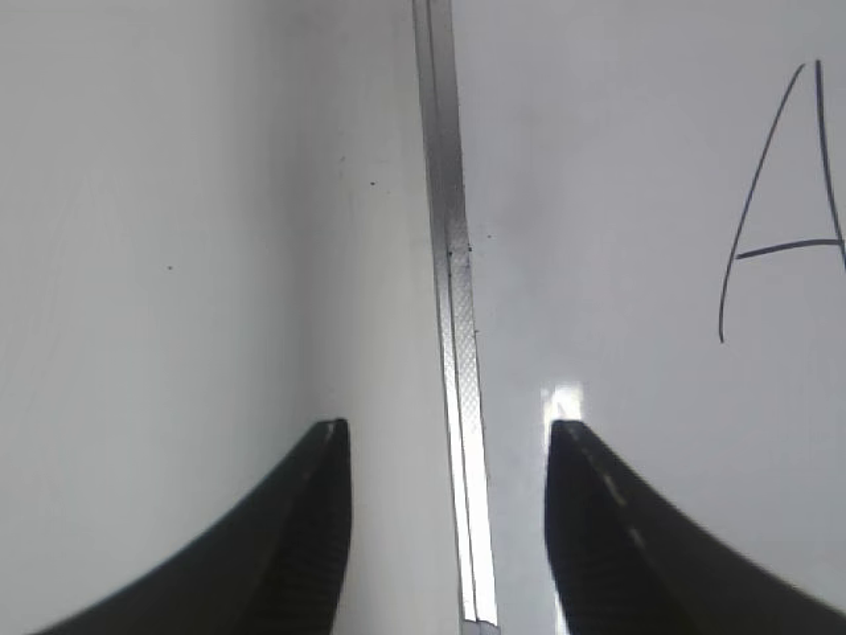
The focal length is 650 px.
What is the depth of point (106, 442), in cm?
35.4
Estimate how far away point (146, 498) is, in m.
0.35
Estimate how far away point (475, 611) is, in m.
0.34
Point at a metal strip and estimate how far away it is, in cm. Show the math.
Pixel: (436, 91)
Opposite edges: (440, 317), (473, 315)
Size in pixels = √((473 − 440)² + (317 − 315)²) = 33 px
Physical size ≈ 1.7 cm
Distance = focal length × physical size ÷ size in pixels = 650 × 1.7 ÷ 33 = 33.5 cm
